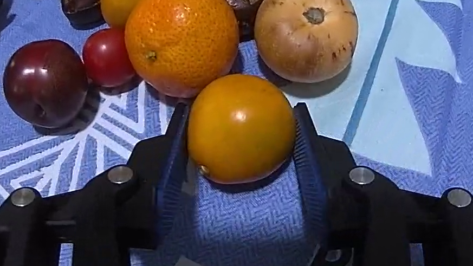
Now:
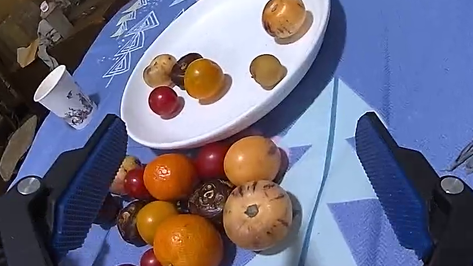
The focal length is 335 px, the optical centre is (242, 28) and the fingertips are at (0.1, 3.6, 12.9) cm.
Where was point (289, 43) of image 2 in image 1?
out of view
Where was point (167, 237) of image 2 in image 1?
[168, 4]
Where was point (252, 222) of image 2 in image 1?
[315, 31]
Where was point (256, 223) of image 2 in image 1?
[321, 33]
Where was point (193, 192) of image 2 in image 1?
out of view
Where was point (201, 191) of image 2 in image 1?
out of view
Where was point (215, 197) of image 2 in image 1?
out of view
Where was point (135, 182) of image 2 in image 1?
out of view
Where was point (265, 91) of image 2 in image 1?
out of view
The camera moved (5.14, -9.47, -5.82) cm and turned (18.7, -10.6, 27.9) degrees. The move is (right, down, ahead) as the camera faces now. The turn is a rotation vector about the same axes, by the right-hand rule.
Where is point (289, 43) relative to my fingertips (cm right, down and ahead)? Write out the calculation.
In image 1: out of view, so can't triangulate
Depth by eye ≈ 32.0 cm
Right of the camera = (x - centre x) × depth / focal length = (289 - 242) × 32.0 / 335 = 4.5 cm
Down from the camera = (y - centre y) × depth / focal length = (43 - 28) × 32.0 / 335 = 1.4 cm
From the fingertips = (right, down, depth) - fingertips = (4.5, 1.4, 32.0) - (0.1, 3.6, 12.9) = (4.4, -2.2, 19.1) cm
Between the fingers? no
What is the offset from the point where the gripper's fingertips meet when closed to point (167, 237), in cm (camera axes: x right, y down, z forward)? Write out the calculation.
In image 1: (168, 4)
Lens distortion: too large to triangulate
Depth by eye ≈ 17.8 cm
Right of the camera ≈ -4.8 cm
Down from the camera ≈ 13.2 cm
From the fingertips = (right, down, depth) - fingertips = (-4.8, 13.2, 17.8) - (0.1, 3.6, 12.9) = (-4.9, 9.6, 4.9) cm
Between the fingers? no
